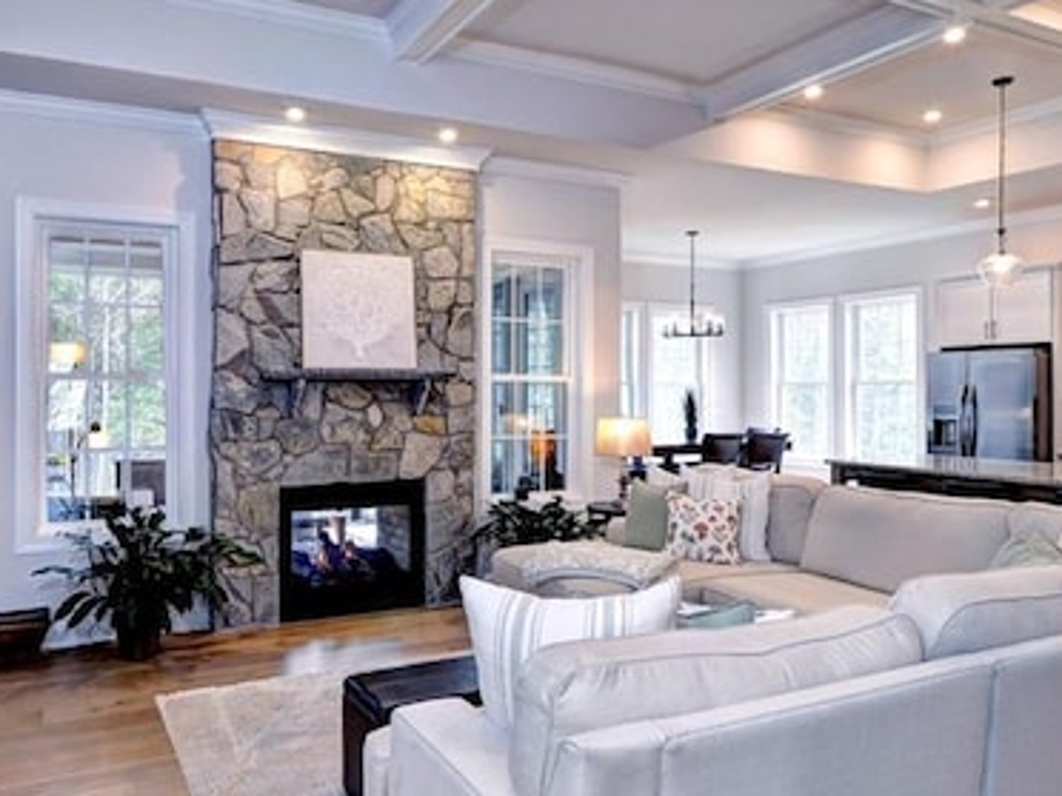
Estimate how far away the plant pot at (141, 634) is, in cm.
443.6
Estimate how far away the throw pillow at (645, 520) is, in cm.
458.2
